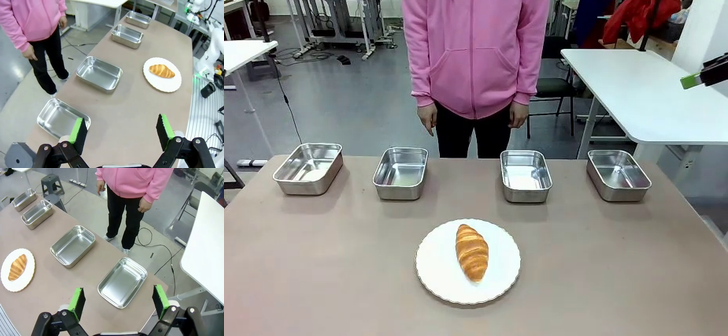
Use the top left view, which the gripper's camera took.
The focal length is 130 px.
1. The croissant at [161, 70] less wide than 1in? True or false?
false
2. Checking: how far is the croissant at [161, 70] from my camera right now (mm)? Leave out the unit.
602
